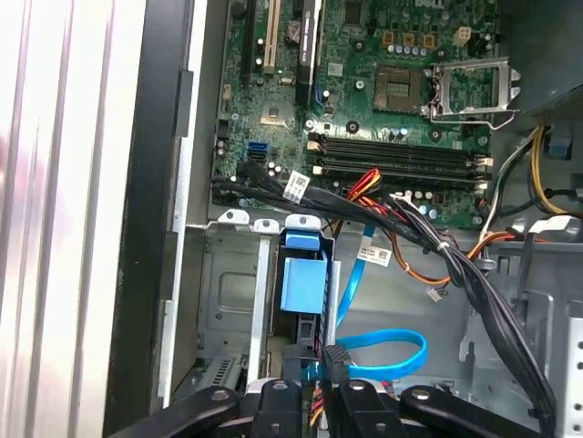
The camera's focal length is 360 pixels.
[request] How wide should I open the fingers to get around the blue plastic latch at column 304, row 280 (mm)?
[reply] 20
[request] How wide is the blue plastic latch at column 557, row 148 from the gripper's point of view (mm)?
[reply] 23
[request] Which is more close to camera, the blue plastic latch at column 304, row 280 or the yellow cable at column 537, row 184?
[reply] blue plastic latch
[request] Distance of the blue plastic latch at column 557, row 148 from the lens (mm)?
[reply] 332
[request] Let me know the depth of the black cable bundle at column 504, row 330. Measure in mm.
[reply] 216
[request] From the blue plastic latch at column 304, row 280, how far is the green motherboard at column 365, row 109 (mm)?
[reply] 204
